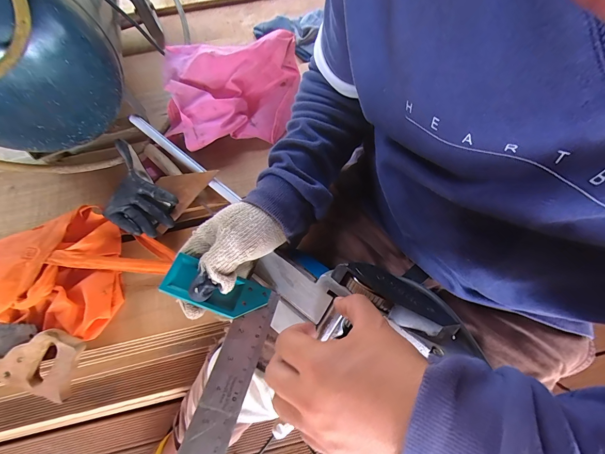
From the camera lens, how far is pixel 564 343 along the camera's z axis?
0.34 metres

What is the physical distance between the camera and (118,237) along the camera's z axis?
577mm

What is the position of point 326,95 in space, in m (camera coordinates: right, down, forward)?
(0.029, -0.159, 0.367)

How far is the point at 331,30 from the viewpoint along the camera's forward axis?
1.010ft

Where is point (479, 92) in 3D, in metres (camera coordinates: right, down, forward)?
(0.119, -0.090, 0.204)

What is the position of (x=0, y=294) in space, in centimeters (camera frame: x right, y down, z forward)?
(-49.2, 11.1, 49.8)

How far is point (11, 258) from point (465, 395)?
69.9 centimetres

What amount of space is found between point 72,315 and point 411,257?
0.54m

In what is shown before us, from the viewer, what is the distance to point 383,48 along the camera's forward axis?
0.25 metres

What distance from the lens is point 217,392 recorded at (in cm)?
26.5

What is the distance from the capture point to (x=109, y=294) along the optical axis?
1.707 feet

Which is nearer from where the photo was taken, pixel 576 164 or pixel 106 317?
pixel 576 164

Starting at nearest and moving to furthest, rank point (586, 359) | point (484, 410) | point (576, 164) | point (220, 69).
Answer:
point (484, 410)
point (576, 164)
point (586, 359)
point (220, 69)

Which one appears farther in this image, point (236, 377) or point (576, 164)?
point (236, 377)

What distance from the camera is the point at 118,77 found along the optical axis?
0.55 m

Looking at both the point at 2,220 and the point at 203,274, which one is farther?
the point at 2,220

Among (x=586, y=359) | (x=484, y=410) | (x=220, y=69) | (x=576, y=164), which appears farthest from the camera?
(x=220, y=69)

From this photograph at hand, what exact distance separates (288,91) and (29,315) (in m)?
0.61

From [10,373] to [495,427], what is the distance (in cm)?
67.0

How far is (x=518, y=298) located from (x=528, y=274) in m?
0.04

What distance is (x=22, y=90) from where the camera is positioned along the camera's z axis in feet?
1.53

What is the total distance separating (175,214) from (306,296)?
1.291 ft

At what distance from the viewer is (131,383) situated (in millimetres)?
653
